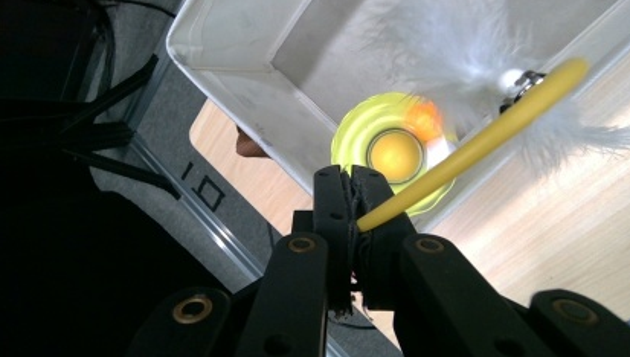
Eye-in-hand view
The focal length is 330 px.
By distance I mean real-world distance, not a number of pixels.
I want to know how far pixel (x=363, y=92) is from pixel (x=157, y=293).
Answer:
about 104.3 centimetres
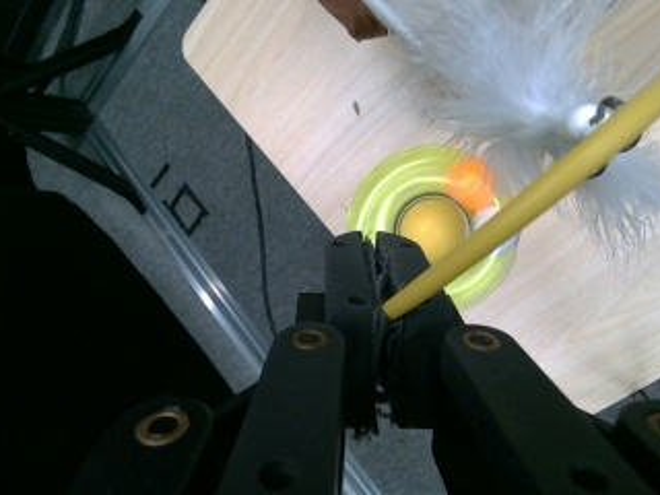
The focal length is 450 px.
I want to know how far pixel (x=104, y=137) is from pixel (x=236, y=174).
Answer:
about 51.1 centimetres
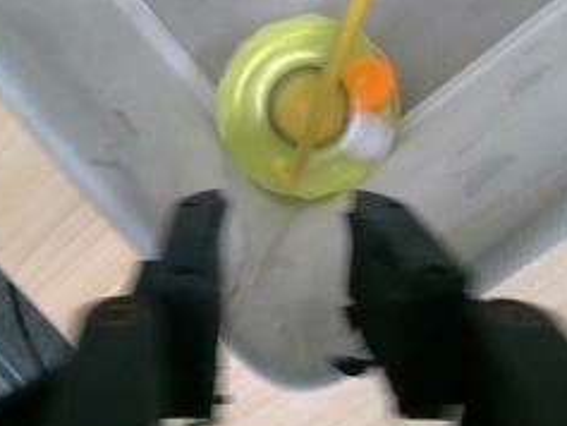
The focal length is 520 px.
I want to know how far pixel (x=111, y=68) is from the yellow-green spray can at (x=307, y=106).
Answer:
about 9.0 centimetres
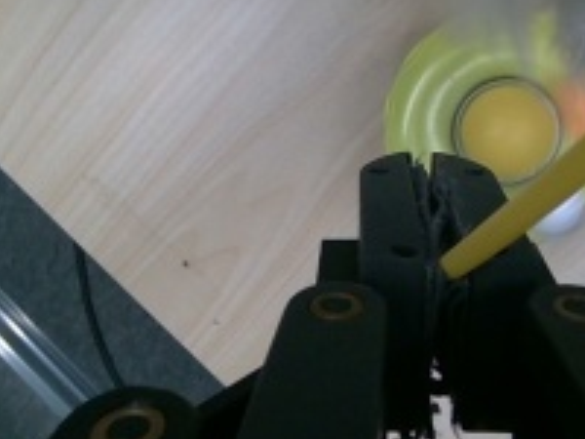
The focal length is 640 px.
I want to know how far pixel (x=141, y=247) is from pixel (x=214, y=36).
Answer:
about 10.9 centimetres
